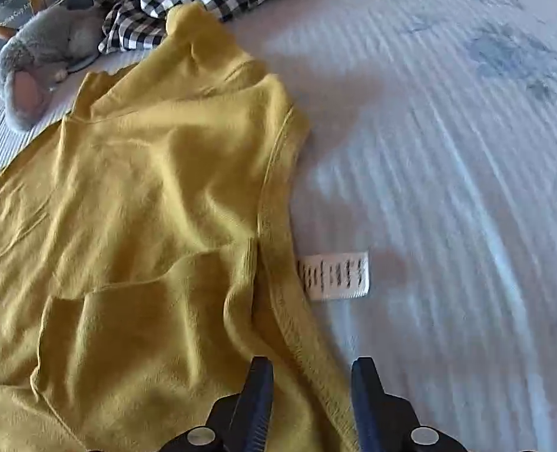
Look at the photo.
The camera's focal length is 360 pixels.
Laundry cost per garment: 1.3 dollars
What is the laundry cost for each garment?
The laundry cost is 1.3 dollars per garment.

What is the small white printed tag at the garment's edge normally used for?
It normally gives information about the garment, such as how to wash it or what it is made of.

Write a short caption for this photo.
A mustard-yellow garment lies spread out on pale fabric in front of a black gripper.

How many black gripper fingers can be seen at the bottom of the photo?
Two gripper fingers can be seen.

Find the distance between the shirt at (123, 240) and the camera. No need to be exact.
Around 213 millimeters

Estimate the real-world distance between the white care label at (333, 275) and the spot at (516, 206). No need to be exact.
Around 104 millimeters

